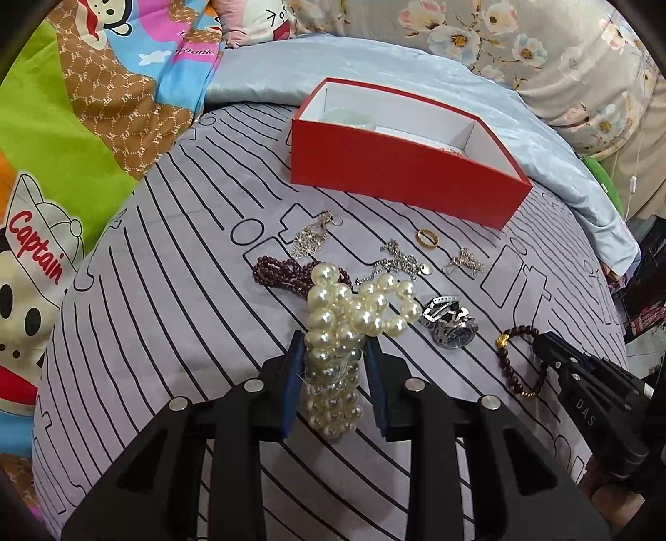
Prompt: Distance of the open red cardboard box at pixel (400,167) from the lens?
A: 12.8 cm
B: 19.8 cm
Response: B

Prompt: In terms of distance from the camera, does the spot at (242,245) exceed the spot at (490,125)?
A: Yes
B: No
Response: B

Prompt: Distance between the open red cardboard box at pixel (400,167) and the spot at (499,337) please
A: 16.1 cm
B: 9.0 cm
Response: A

